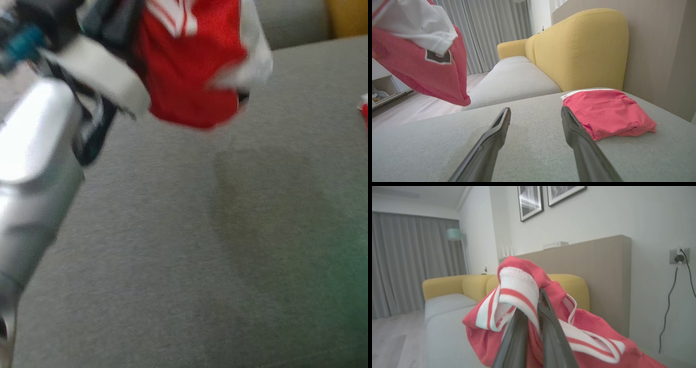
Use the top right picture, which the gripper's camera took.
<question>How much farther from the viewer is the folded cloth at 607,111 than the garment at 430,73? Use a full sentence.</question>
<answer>Taking the garment at 430,73 as the reference, the folded cloth at 607,111 is farther away by 2.6 inches.</answer>
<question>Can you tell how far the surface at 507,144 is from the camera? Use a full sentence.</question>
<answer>The distance between the lens and the surface at 507,144 is 10.4 inches.</answer>
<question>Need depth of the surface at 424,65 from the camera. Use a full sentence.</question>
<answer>Seen from the camera, the surface at 424,65 lies at a depth of 7.7 inches.</answer>
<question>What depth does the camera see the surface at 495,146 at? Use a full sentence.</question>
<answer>The distance from the camera to the surface at 495,146 comes out to 3.0 inches.</answer>
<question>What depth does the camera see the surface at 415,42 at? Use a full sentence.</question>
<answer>From the lens, the surface at 415,42 is about 7.1 inches away.</answer>
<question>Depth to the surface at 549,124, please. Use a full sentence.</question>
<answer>Relative to the camera, the surface at 549,124 sits at a depth of 12.1 inches.</answer>
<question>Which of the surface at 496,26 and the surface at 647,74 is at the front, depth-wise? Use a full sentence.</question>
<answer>In this photo, of the surface at 496,26 and the surface at 647,74, the one closer to the camera is the surface at 647,74.</answer>
